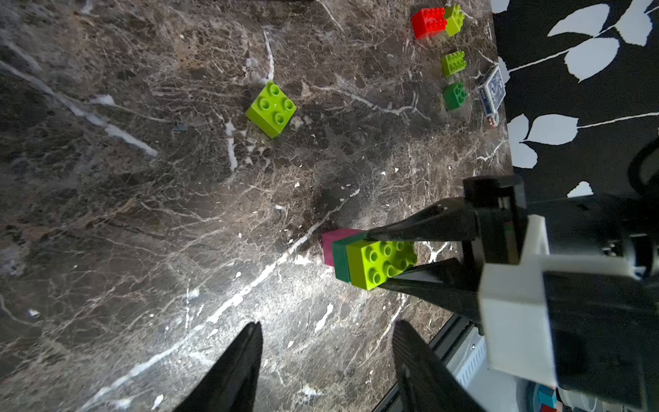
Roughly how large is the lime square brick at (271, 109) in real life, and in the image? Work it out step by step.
Actual size ≈ 3.6 cm
Endpoints: (259, 127), (284, 93)
Size in the image = sqrt((284 - 259)^2 + (127 - 93)^2) = 42 px
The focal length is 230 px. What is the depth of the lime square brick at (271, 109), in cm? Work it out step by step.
Depth = focal length * actual size / size in the image = 230 * 3.6 / 42 = 19.7 cm
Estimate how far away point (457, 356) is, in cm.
39.6
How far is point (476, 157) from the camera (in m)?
0.476
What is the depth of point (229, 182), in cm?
19.6
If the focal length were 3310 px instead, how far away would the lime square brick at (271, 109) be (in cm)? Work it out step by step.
Depth = focal length * actual size / size in the image = 3310 * 3.6 / 42 = 283.7 cm
